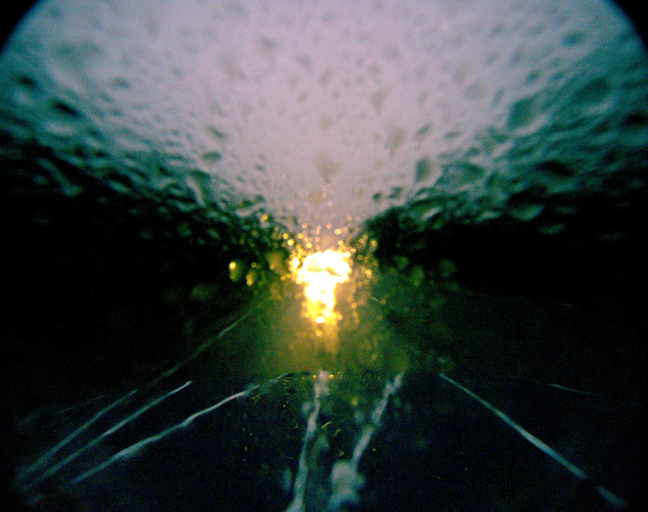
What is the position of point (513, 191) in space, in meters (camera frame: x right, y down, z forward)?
(13.67, -4.83, 16.52)

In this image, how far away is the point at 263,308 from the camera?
25.4 feet

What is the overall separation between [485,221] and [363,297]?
11.5 meters

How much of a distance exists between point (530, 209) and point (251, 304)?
51.5 feet

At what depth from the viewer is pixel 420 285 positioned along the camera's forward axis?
1220 centimetres

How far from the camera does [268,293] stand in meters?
11.1

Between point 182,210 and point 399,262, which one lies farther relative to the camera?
point 399,262

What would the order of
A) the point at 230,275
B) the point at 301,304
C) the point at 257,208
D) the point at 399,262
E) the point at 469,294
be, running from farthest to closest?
the point at 257,208 → the point at 399,262 → the point at 230,275 → the point at 469,294 → the point at 301,304

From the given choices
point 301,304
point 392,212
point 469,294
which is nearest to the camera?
point 301,304

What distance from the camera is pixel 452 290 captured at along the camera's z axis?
10352 mm

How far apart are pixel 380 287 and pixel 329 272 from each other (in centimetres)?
1160

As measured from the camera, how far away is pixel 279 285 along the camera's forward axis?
13.8 metres

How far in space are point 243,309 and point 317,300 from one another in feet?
8.65

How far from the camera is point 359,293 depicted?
10128 millimetres

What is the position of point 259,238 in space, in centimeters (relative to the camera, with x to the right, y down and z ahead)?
(-921, -289, 3209)

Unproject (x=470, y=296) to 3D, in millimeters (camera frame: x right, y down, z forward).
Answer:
(5570, 1453, 8756)

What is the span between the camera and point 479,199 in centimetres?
2323

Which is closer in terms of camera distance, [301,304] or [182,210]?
[301,304]

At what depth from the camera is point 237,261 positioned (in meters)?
21.8

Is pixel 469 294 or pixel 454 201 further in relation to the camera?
pixel 454 201

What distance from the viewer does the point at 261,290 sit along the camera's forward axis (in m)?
11.6

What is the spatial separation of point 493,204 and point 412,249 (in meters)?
15.4

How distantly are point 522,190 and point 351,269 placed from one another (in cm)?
1735
